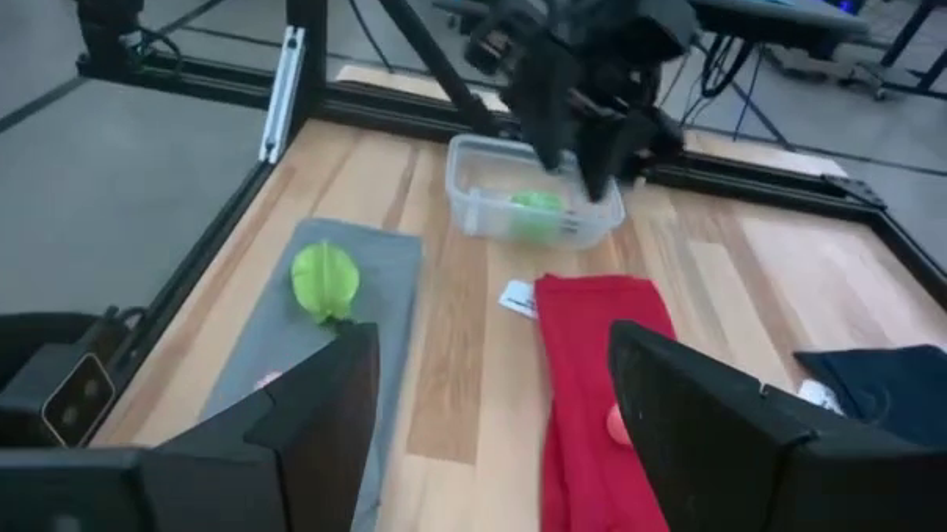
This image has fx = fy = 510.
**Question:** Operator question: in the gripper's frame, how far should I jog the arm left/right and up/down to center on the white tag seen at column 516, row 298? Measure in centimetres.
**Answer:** Go 5.0cm right and 13.9cm down.

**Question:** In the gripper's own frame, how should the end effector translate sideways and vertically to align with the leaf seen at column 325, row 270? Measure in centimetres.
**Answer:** It's 10.1cm left and 8.9cm down.

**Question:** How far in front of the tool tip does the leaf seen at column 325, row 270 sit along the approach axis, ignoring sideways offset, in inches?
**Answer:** 9.8in.

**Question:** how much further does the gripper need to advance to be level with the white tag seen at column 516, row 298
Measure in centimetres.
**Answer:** 30.7cm or so.

